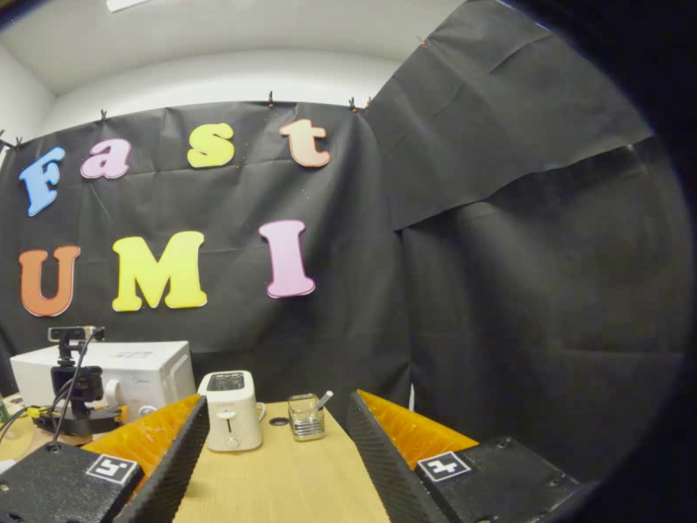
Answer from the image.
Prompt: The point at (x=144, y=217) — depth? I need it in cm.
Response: About 85.5 cm.

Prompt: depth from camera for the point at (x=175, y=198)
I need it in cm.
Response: About 91.4 cm.

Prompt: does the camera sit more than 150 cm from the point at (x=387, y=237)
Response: No.

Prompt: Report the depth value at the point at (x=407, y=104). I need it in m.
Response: About 0.965 m.

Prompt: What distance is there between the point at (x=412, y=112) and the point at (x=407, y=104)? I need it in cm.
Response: About 5.6 cm.

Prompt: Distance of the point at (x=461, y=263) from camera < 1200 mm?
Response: Yes.

